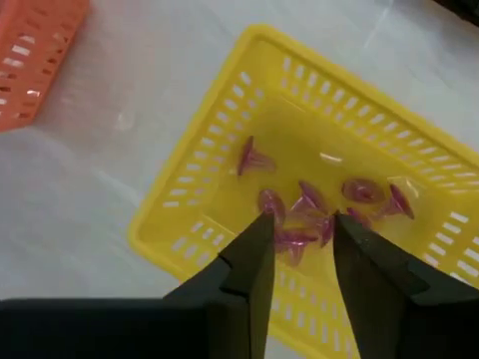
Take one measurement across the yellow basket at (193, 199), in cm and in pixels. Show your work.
Real size ~ 11.3 cm
Opposite edges: (269, 333), (407, 110)
Size in pixels = sqrt((407 - 269)**2 + (333 - 110)**2) = 262 px
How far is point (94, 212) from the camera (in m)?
0.202
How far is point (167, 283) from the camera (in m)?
0.203
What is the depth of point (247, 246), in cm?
8.0
